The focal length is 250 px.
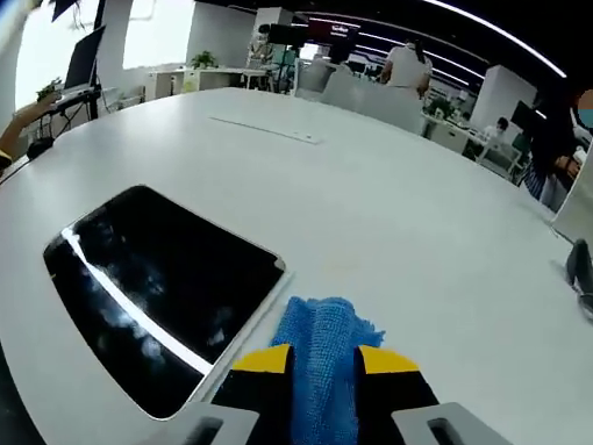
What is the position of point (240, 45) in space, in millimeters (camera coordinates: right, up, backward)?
(-1448, 4355, -4778)

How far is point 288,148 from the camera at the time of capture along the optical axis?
438 mm

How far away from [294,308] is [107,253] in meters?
0.171

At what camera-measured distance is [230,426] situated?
4.6 centimetres

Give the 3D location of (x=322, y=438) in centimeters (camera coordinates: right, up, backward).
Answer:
(1.0, -10.0, -8.0)

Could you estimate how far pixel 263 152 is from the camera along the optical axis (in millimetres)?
400

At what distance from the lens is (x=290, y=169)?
0.362m

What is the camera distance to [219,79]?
3.516 metres

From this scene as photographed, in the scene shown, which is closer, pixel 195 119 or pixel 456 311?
pixel 456 311

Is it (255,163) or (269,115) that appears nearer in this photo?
(255,163)

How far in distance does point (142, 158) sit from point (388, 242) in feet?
1.256

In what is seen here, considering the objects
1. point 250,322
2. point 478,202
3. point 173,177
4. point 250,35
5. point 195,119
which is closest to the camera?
point 250,322

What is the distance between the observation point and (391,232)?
26.9cm

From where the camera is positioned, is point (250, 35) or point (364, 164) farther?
point (250, 35)

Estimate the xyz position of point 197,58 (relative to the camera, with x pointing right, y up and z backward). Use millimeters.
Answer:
(-1821, 2964, -3431)

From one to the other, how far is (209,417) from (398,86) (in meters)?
2.188

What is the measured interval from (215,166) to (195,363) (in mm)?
274

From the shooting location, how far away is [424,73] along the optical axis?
1587 mm

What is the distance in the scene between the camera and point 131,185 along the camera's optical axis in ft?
0.876

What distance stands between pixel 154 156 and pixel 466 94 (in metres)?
6.621

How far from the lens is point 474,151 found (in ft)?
7.028

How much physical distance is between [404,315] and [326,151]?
0.353m

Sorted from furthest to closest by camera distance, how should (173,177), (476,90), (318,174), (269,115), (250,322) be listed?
(476,90), (269,115), (318,174), (173,177), (250,322)
